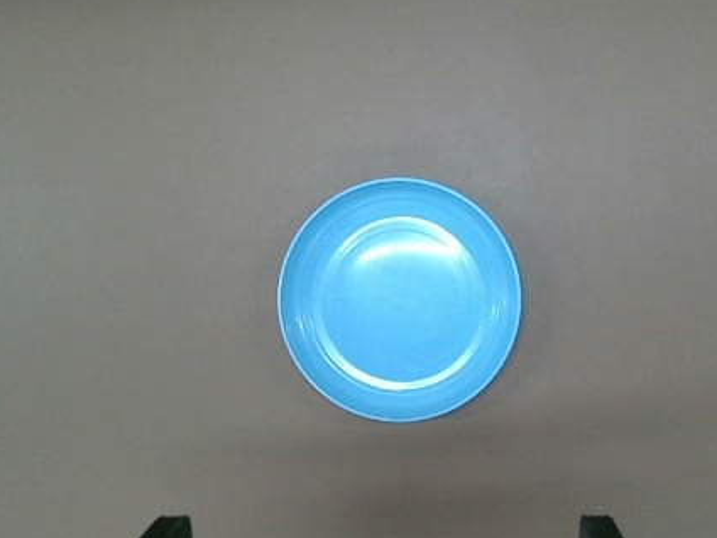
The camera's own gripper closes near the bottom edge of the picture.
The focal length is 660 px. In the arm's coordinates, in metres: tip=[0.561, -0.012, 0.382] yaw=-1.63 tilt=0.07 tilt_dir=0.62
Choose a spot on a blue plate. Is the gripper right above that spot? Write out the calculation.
Blue plate: at (399, 290)
Spot straight below the gripper: (439, 341)
Gap right in the image ≈ -0.032 m
Gap up in the image ≈ 0.043 m
Image right, in the arm's axes = (cos(yaw), sin(yaw)) = (cos(-1.63), sin(-1.63)) = (-0.059, -0.998)
Image up, in the arm's axes = (-sin(yaw), cos(yaw)) = (0.998, -0.059)
Move = gap right × image right + gap up × image up = -0.032 × (-0.059, -0.998) + 0.043 × (0.998, -0.059) = (0.045, 0.029) m
New position = tip + move = (0.561, -0.012) + (0.045, 0.029) = (0.606, 0.017) m
Distance to move = √(0.045² + 0.029²) = 0.054 m
Lined up (within 0.02 m)? 0.054 ≥ 0.02, so no
